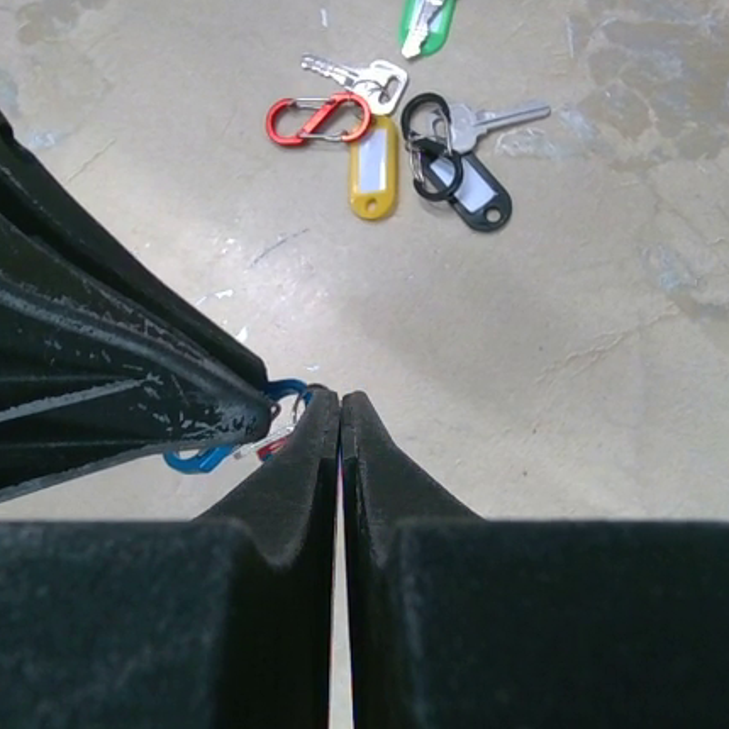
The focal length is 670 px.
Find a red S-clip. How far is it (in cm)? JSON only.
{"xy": [328, 105], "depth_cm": 30.5}
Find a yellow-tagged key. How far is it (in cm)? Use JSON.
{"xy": [373, 156], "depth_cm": 30.0}
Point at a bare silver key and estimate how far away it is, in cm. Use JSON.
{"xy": [472, 122], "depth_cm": 29.2}
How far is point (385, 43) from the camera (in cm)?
30.8
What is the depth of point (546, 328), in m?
0.278
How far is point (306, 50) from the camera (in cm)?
31.7
